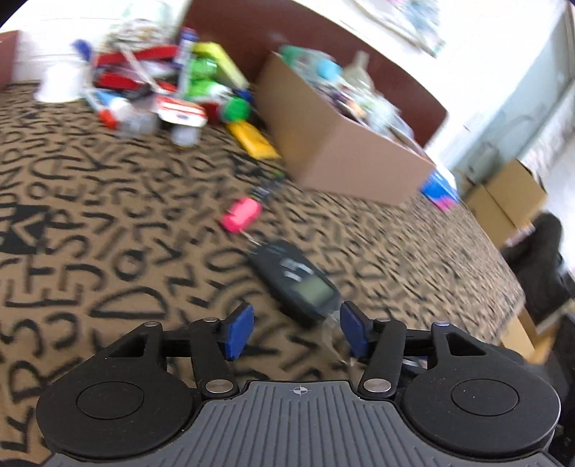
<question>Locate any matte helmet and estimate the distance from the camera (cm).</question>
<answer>I can't spot any matte helmet.</answer>
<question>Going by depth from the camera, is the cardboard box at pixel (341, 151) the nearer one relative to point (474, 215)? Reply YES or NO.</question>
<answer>YES</answer>
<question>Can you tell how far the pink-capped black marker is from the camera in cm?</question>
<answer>26.2 centimetres</answer>
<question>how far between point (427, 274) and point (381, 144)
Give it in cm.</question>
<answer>21.3 centimetres</answer>
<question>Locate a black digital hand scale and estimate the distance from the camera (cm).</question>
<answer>(298, 280), 22.6 centimetres</answer>
